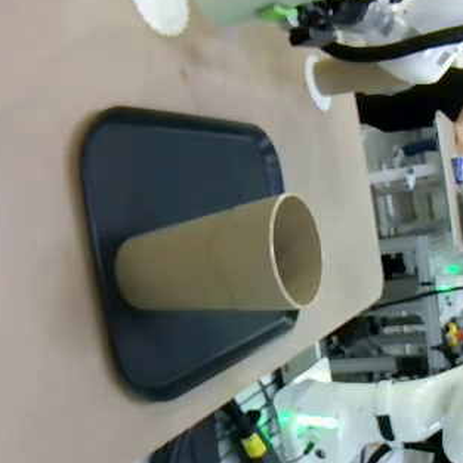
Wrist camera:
Taking its longest dimension, the tan cup seen at (246,258) measures about 16.7 cm.
To fit around the tan cup seen at (246,258), the fingers should spread 7.2 cm.
Comparing the black tray seen at (157,169) with the tan cup seen at (246,258), the object at greater depth is the black tray.
A straight line from the black tray seen at (157,169) to the tan cup seen at (246,258) would be 19.0 cm long.
